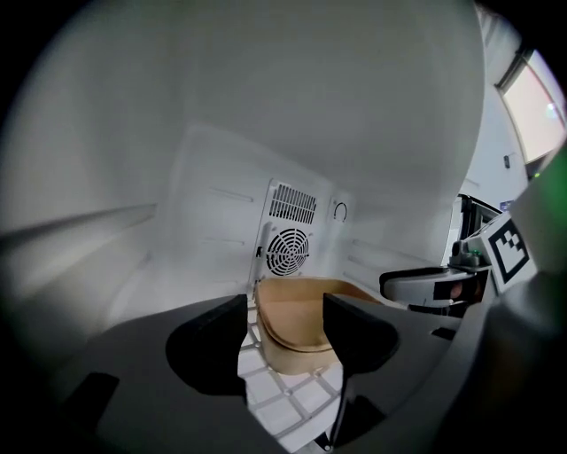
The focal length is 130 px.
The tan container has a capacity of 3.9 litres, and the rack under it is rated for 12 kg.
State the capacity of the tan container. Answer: 3.9 litres
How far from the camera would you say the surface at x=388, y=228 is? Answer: 9.3 inches
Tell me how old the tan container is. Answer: I can't tell its age from the photo.
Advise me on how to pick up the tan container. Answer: Grip its rim gently and keep it level.
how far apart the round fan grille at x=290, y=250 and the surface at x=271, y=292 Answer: 3.3 inches
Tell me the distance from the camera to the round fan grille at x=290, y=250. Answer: 8.2 inches
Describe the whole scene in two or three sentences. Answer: A wide-angle view looks into a pale, white-walled compartment with vents on its far wall. A tan, open container sits on a white rack, between the dark fingers of a gripper. On the right, outside the compartment, there is a device with a black-and-white square marker and a bright area beyond.
